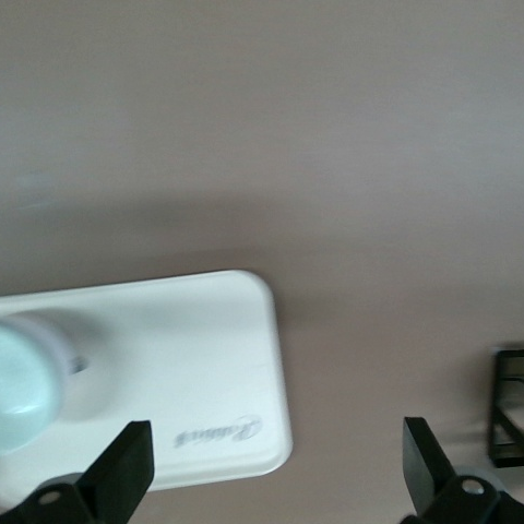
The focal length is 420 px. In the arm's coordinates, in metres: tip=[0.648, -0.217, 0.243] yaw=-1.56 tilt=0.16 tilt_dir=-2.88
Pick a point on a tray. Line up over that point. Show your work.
Tray: pixel (171, 371)
Spot straight below the gripper: (285, 269)
Offset right in the picture ≈ -0.115 m
Offset up in the picture ≈ -0.101 m
Picture right, in the arm's axes = (cos(yaw), sin(yaw)) = (cos(-1.56), sin(-1.56)) = (0.011, -1.000)
Picture up, in the arm's axes = (-sin(yaw), cos(yaw)) = (1.000, 0.011)
Move = offset right × picture right + offset up × picture up = -0.115 × (0.011, -1.000) + (-0.101) × (1.000, 0.011) = (-0.102, 0.114) m
Target = tip + move = (0.648, -0.217) + (-0.102, 0.114) = (0.546, -0.103) m
Distance to move = √((-0.102)² + 0.114²) = 0.153 m
Lined up before moving (within 0.02 m)? 0.153 ≥ 0.02, so no
